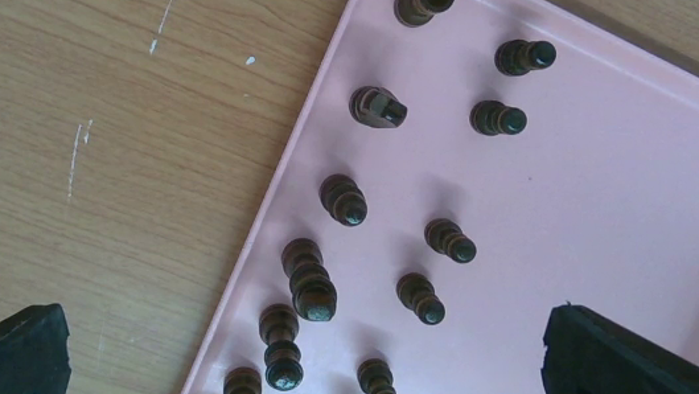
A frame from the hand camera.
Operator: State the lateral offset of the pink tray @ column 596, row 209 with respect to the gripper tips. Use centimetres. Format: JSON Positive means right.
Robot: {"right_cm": 13.4}
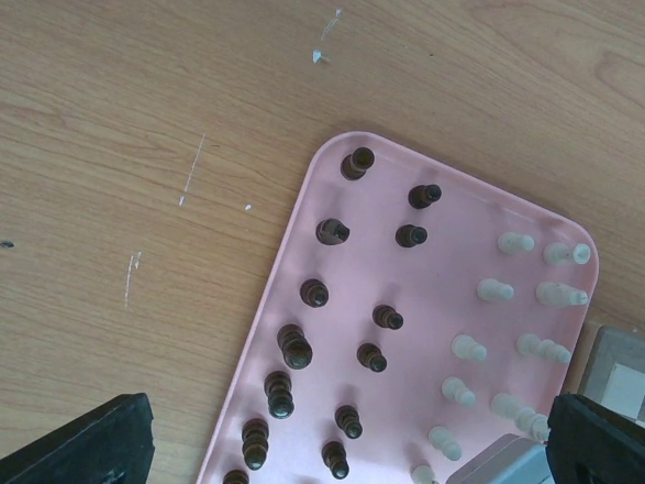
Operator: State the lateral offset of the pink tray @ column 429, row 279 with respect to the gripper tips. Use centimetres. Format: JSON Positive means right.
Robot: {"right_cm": 5.4}
